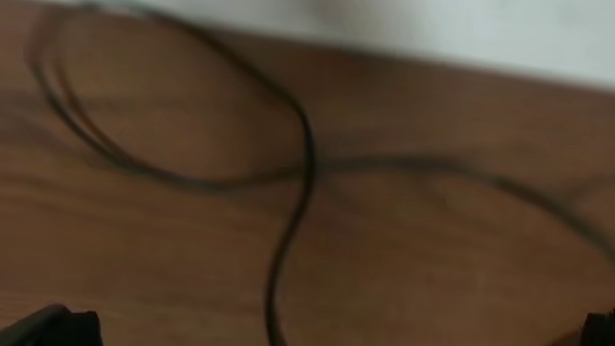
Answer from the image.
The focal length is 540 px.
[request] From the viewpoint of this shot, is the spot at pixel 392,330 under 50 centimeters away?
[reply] yes
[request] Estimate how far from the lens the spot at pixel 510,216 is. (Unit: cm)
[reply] The depth is 39.0 centimeters.
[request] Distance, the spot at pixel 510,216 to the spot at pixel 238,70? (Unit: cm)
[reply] Around 23.1 centimeters.
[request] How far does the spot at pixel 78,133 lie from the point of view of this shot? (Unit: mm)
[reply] The spot at pixel 78,133 sits about 386 millimeters away.
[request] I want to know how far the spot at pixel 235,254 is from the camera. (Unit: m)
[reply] Around 0.367 meters.
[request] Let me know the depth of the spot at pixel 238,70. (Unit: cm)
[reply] Roughly 41.2 centimeters.
